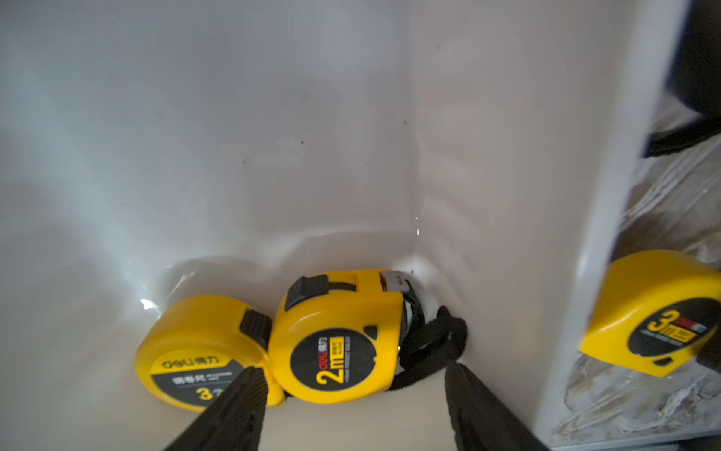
Do I correct left or right to get aligned with the black strap at (434, 345)? Right
Determine the axial distance between the fingertips and the black strap at (434, 345). No need to be exact. 1 centimeter
